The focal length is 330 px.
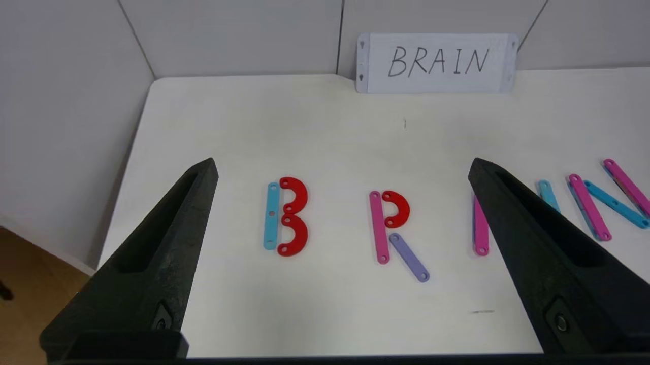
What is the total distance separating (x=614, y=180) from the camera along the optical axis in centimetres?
59.3

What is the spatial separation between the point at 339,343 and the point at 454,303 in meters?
0.175

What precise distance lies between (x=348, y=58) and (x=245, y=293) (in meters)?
0.513

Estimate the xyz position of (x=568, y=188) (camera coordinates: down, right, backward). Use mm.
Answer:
(16, 439, -576)

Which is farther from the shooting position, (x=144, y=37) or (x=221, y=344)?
(x=144, y=37)

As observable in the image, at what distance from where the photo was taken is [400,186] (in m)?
0.572

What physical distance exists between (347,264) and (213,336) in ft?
0.694

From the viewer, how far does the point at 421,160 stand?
60.2 cm

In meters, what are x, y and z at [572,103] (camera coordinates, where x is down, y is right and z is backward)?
(-0.164, 0.536, -0.694)

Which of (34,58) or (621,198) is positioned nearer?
(34,58)

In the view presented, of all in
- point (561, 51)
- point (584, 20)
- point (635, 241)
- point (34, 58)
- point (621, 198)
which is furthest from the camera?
point (561, 51)

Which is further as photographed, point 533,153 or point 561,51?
point 561,51

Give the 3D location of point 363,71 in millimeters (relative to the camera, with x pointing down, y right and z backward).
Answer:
(-227, 88, -683)

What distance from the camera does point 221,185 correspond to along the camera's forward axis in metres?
0.565

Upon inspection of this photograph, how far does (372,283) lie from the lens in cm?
48.3

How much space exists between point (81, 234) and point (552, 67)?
3.344ft

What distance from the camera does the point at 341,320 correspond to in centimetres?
45.6

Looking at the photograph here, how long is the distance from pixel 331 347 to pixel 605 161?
1.974 feet

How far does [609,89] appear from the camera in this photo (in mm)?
722

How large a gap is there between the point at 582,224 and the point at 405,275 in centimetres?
32.1

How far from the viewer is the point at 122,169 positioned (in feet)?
2.083

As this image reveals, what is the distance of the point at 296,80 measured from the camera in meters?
0.711

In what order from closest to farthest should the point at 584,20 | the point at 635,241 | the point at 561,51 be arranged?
the point at 635,241, the point at 584,20, the point at 561,51
